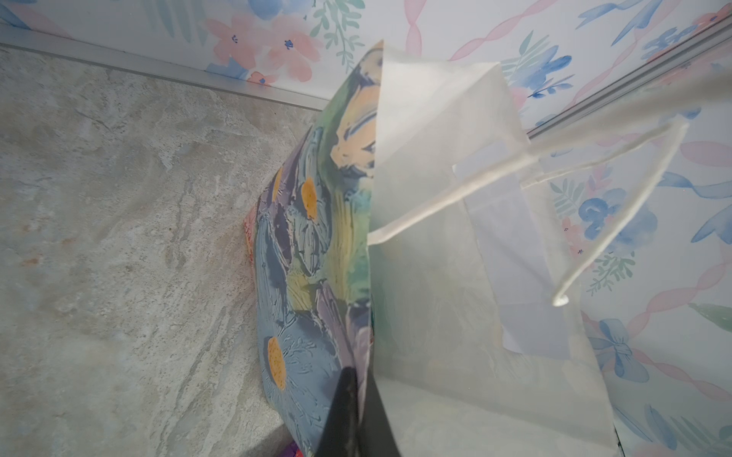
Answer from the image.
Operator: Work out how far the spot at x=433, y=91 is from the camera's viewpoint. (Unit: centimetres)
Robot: 15.2cm
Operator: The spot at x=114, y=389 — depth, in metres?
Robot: 0.227m
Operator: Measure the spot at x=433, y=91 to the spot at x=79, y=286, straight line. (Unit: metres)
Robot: 0.333m
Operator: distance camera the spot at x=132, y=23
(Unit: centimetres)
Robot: 28.9cm
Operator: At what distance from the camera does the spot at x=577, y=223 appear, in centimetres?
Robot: 71.5cm
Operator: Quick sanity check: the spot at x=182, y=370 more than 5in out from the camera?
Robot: yes
